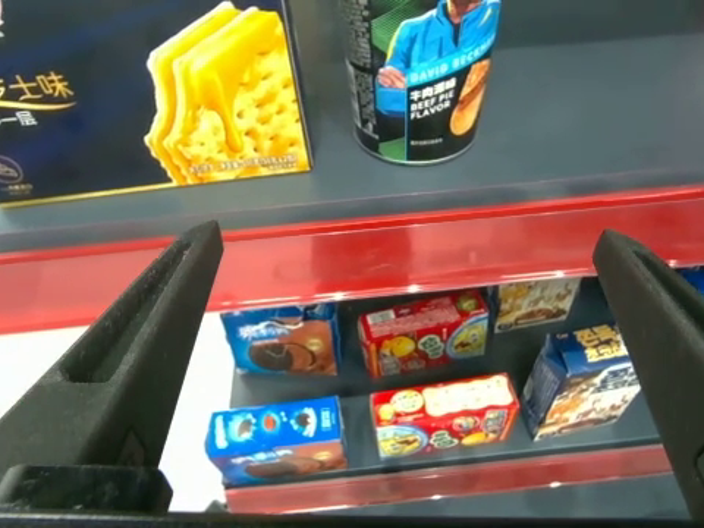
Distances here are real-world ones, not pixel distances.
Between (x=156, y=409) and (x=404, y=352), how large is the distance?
0.55 m

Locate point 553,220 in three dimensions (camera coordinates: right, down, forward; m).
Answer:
(0.106, -0.023, 0.248)

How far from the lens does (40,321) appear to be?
0.27 meters

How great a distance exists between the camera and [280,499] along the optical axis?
569 millimetres

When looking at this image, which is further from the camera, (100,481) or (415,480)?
(415,480)

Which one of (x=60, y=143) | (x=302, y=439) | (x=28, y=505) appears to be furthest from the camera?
(x=302, y=439)

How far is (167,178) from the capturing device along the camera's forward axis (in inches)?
10.63

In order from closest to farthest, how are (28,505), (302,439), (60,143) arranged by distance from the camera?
(28,505), (60,143), (302,439)

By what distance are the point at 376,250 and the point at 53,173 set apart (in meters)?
0.18

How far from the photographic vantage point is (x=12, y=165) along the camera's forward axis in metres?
0.25

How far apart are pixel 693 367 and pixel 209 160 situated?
24.0cm

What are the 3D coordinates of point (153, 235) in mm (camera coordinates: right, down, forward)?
(-106, -15, 260)

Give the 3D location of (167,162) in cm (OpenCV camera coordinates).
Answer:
(-9.9, -5.5, 26.3)

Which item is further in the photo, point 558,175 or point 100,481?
point 558,175

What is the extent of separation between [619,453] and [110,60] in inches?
24.61

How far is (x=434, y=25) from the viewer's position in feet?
0.70

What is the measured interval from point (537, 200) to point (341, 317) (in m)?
0.44

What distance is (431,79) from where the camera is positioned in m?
0.23

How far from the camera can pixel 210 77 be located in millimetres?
230

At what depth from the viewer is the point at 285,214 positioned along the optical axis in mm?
259

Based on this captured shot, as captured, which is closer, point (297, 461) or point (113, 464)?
point (113, 464)

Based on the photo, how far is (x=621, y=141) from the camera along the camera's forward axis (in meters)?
0.27
